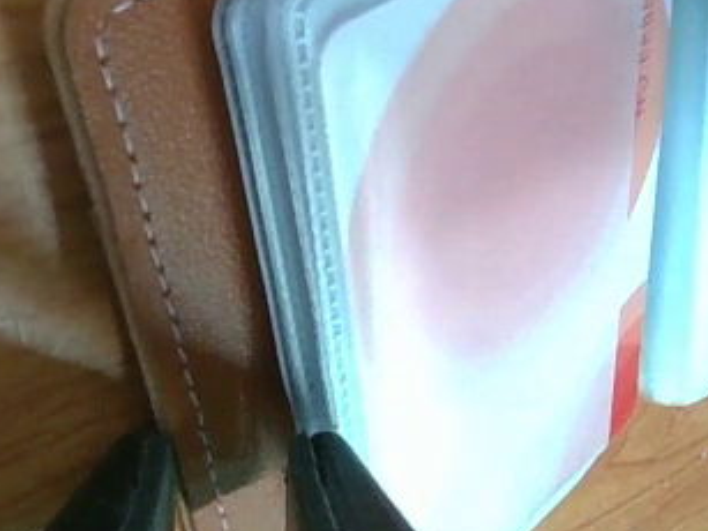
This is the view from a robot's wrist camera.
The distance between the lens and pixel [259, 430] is 0.10 meters.
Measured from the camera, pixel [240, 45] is 0.07 meters away.
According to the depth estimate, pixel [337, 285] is 0.09 meters from the camera.
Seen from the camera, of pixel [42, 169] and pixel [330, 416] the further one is pixel [330, 416].
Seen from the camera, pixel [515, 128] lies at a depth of 0.10 meters.
